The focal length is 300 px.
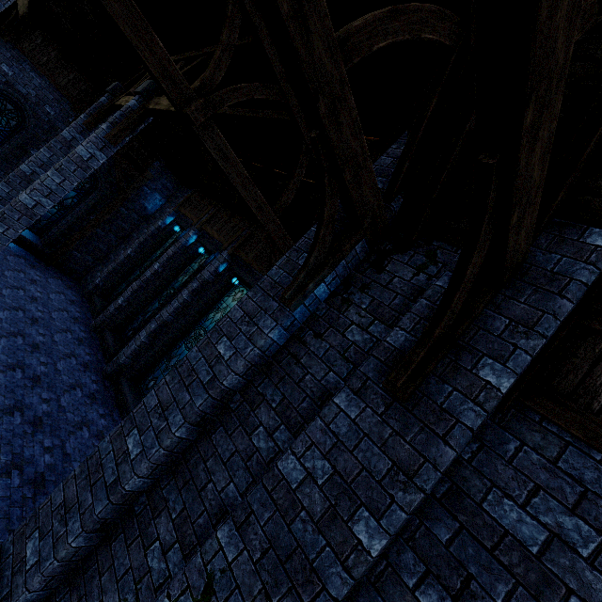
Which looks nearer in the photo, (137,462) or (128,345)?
(137,462)

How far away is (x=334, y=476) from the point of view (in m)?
2.41

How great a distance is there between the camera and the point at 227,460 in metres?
3.20

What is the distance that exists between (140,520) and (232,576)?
153 centimetres

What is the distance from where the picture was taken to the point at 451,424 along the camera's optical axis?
2.26 meters

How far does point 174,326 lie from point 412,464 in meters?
9.34

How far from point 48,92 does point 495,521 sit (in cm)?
1722

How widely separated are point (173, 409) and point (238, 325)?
1.21 m

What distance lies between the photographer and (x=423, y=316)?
9.20ft

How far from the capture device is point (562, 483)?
205cm

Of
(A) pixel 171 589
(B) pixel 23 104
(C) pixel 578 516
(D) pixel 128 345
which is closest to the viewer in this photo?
(C) pixel 578 516

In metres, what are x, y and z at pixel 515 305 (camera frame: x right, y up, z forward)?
(1.79, -0.04, 2.51)

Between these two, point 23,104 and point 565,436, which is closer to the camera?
point 565,436

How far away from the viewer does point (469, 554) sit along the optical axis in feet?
6.76

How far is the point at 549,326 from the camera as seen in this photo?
234 centimetres

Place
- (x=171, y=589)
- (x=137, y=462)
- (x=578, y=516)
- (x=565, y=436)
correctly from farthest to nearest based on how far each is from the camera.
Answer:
(x=137, y=462) → (x=171, y=589) → (x=565, y=436) → (x=578, y=516)

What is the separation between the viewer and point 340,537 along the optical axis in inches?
85.9

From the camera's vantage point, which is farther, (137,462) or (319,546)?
(137,462)

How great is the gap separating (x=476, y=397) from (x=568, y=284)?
1.20 meters

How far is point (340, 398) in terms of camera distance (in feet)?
8.96

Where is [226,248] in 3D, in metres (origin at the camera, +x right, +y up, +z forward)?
(-2.66, 1.86, 10.72)

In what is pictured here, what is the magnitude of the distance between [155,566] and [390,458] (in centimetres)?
259

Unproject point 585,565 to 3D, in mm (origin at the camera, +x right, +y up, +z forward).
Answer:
(1726, -1606, 1826)
